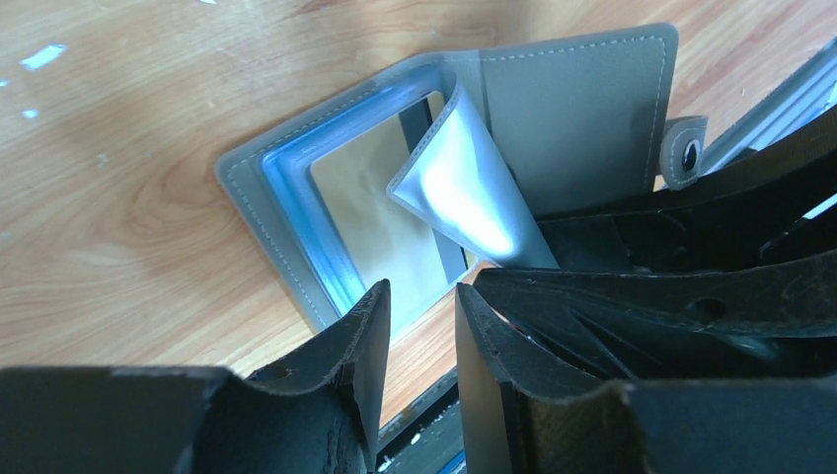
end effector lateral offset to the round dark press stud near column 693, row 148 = Right by 9.4cm.
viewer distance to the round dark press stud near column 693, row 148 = 14.7cm.
